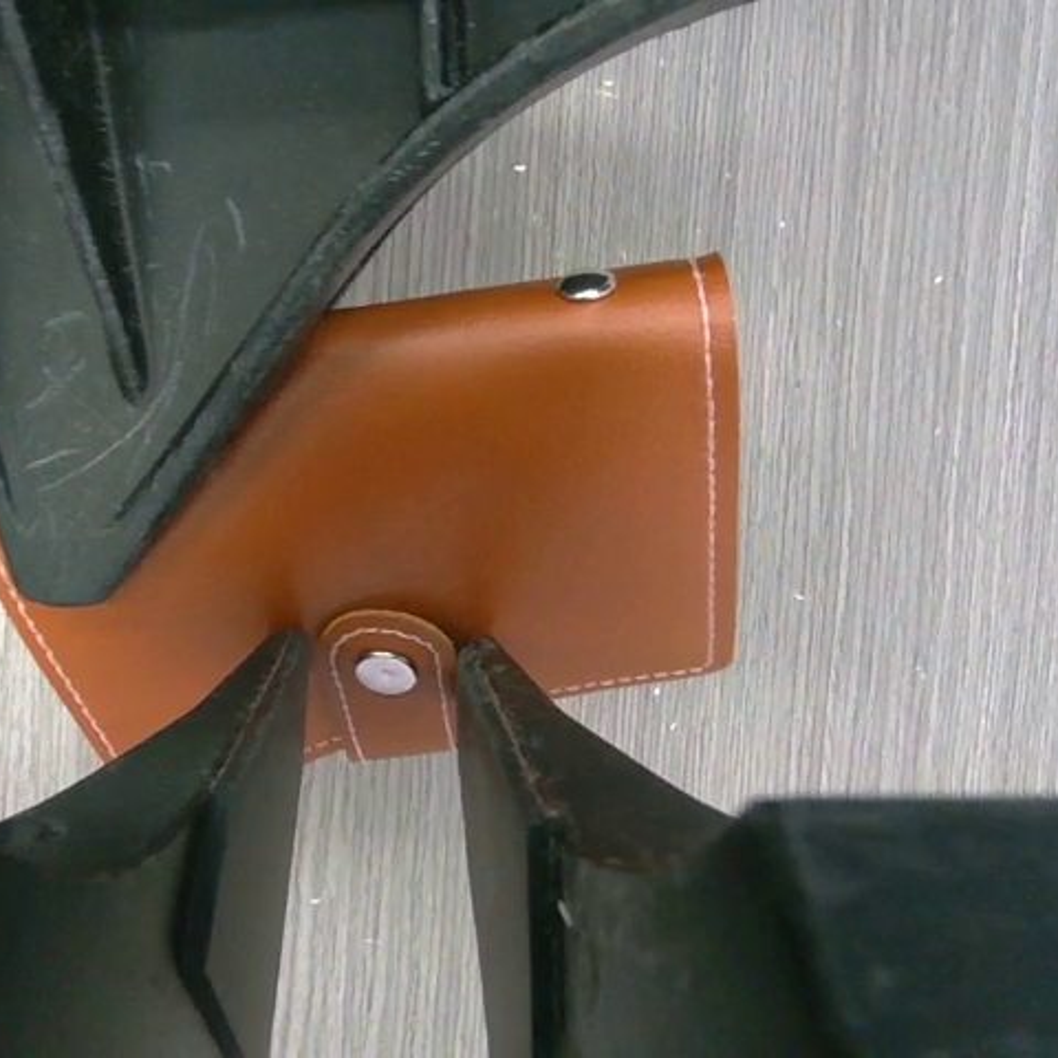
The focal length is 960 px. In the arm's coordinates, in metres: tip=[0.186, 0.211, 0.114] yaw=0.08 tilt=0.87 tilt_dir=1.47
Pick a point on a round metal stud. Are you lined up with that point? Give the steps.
Round metal stud: pixel (382, 671)
Spot straight below the gripper: (375, 656)
Error right in the picture ≈ 0.000 m
Error up in the picture ≈ -0.001 m
Picture right, in the arm's axes = (cos(yaw), sin(yaw)) = (cos(0.08), sin(0.08)) = (0.997, 0.080)
Picture up, in the arm's axes = (-sin(yaw), cos(yaw)) = (-0.080, 0.997)
Move = error right * picture right + error up * picture up = 0.000 * (0.997, 0.080) + (-0.001) * (-0.080, 0.997) = (0.000, -0.001) m
New position = tip + move = (0.186, 0.211) + (0.000, -0.001) = (0.186, 0.210) m
Length of the move = sqrt(0.000^2 + (-0.001)^2) = 0.001 m
Lined up (within 0.02 m)? 0.001 < 0.02, so yes
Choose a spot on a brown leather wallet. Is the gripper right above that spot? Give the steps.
Brown leather wallet: pixel (472, 486)
Spot straight below the gripper: (375, 656)
Error right in the picture ≈ 0.009 m
Error up in the picture ≈ 0.026 m
Picture right, in the arm's axes = (cos(yaw), sin(yaw)) = (cos(0.08), sin(0.08)) = (0.997, 0.080)
Picture up, in the arm's axes = (-sin(yaw), cos(yaw)) = (-0.080, 0.997)
Move = error right * picture right + error up * picture up = 0.009 * (0.997, 0.080) + 0.026 * (-0.080, 0.997) = (0.007, 0.027) m
New position = tip + move = (0.186, 0.211) + (0.007, 0.027) = (0.193, 0.238) m
Length of the move = sqrt(0.007^2 + 0.027^2) = 0.028 m
Lined up (within 0.02 m)? 0.028 >= 0.02, so no
